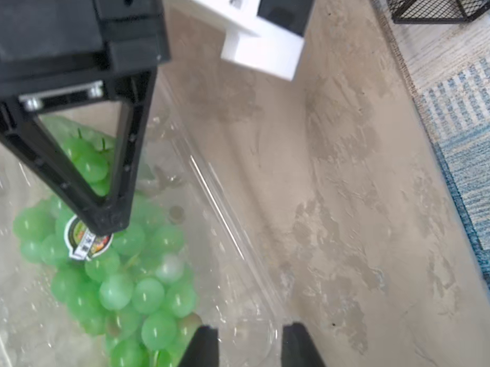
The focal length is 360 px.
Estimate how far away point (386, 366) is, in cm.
31.1
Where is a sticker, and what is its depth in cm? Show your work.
Position in the image: (86, 246)
Opposite edges: (64, 231), (102, 253)
Span in the image = sqrt((102 - 64)^2 + (253 - 231)^2) = 44 px
True span: about 2.7 cm
Distance = focal length * true span / span in the image = 360 * 2.7 / 44 = 22.1 cm
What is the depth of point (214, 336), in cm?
9.1
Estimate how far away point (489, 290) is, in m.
0.428
